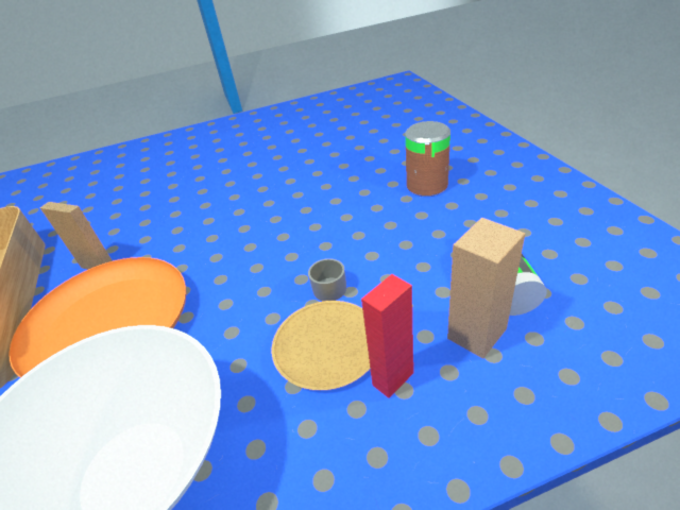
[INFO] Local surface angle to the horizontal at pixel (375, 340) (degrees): 90 deg
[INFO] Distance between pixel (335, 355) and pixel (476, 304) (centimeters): 18 cm
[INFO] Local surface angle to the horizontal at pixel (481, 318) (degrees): 90 deg
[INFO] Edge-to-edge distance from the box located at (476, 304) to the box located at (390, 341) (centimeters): 7 cm
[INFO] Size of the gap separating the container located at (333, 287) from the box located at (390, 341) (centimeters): 13 cm
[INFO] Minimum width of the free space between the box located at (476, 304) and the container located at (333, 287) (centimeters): 15 cm
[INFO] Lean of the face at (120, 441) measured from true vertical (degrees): 89 deg
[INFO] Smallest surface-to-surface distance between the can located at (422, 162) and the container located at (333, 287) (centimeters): 24 cm
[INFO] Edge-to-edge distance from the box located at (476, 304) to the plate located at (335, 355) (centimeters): 8 cm
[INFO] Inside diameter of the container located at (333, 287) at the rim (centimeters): 4 cm
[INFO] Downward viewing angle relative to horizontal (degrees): 40 deg
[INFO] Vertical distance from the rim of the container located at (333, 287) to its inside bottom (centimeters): 3 cm
